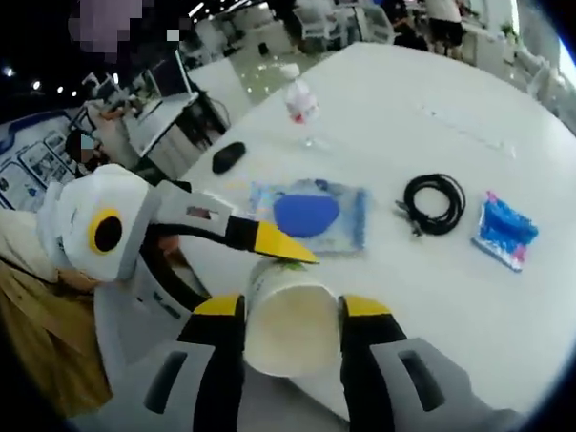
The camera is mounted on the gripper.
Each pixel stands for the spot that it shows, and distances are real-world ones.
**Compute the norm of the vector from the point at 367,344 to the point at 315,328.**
approximately 3.4 cm

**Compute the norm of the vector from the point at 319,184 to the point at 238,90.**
approximately 191.7 cm

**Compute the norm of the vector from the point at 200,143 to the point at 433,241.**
approximately 186.6 cm

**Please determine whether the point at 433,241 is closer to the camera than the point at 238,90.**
yes

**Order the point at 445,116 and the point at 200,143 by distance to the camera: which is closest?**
the point at 445,116

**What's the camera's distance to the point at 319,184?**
approximately 34.1 cm

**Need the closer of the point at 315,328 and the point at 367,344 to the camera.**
the point at 367,344

